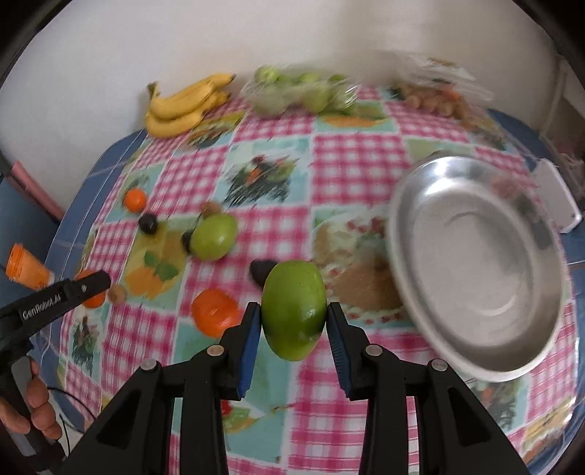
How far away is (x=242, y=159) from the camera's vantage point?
28.9 centimetres

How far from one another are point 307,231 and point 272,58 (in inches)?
15.55

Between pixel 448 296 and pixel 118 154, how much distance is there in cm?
75.4

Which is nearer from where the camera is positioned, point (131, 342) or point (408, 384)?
point (408, 384)

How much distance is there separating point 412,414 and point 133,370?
0.916 feet

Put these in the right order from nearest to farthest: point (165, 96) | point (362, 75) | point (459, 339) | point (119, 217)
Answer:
point (459, 339), point (119, 217), point (362, 75), point (165, 96)

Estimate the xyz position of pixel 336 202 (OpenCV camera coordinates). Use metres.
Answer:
(0.048, -0.050, 0.228)

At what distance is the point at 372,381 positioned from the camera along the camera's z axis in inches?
2.48

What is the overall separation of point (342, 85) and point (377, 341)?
329 mm

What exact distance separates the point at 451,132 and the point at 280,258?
328 mm

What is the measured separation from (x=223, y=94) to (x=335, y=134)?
0.952ft

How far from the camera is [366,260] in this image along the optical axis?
0.195m

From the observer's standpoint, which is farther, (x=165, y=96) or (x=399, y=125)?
(x=165, y=96)

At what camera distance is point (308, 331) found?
108mm

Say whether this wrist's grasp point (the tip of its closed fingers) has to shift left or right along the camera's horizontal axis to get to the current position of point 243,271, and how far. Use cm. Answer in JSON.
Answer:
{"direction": "left", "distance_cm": 4.7}

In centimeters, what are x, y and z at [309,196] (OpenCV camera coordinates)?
(1.9, -6.0, 23.8)

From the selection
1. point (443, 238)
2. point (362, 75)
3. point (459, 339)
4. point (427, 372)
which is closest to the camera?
point (427, 372)

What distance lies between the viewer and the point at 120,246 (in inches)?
10.54

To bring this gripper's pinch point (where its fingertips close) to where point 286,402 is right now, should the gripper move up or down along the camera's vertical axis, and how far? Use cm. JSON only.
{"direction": "down", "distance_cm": 8.5}

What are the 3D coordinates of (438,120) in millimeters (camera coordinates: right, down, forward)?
(248, -222, 270)

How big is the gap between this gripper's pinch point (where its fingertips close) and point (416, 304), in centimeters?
8.7

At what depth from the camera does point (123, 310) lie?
0.713 feet

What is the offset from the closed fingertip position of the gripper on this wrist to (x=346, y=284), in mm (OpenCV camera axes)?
(47, -7, 59)

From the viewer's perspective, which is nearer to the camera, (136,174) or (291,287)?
(291,287)

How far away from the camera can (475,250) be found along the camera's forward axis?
0.571 feet

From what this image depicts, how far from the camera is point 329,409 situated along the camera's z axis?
142 millimetres

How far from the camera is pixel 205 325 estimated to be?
162 mm
